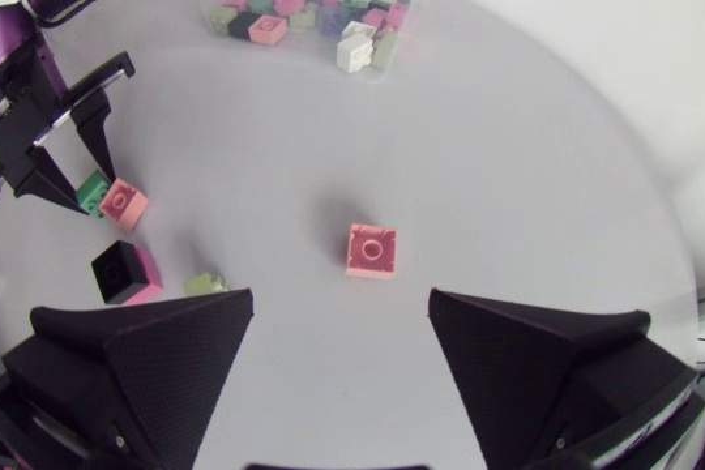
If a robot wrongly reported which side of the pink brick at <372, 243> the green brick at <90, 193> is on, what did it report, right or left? Right.
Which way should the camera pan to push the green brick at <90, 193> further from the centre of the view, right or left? Right.
